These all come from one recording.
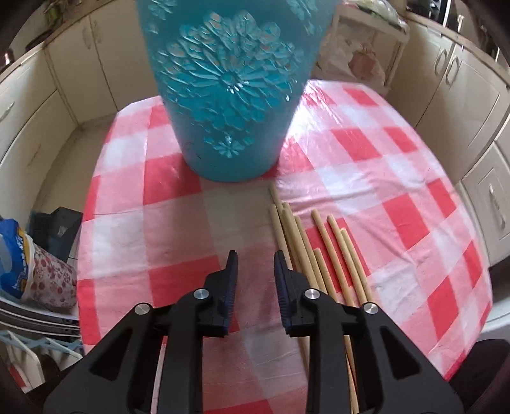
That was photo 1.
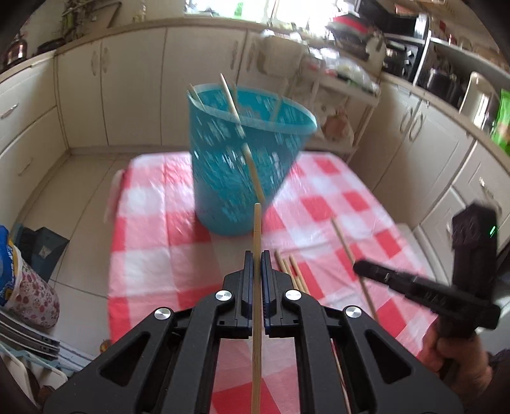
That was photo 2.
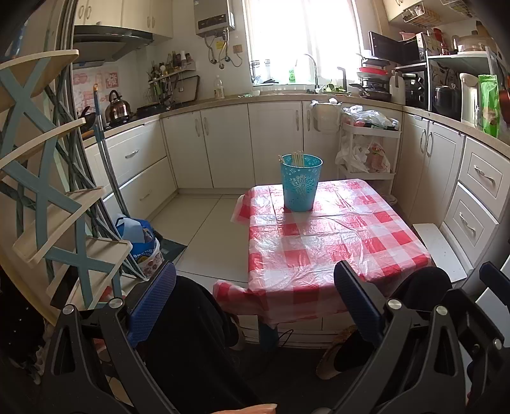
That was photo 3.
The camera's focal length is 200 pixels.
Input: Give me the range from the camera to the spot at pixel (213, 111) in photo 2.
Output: Looks like 0.138 meters.
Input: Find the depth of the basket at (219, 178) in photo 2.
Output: 0.181 meters from the camera.
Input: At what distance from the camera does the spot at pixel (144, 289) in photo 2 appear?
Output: 0.173 meters or so.
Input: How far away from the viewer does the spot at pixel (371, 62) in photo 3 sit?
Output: About 1.041 meters.
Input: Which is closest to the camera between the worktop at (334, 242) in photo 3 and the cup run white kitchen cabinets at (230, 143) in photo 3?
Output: The worktop, I think.
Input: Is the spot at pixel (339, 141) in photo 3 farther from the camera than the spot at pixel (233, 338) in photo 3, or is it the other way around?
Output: The spot at pixel (339, 141) in photo 3, it's more distant.
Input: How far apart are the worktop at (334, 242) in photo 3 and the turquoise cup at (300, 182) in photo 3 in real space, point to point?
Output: It's about 0.202 meters.
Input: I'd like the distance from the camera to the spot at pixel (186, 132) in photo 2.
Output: I'd estimate 0.966 meters.
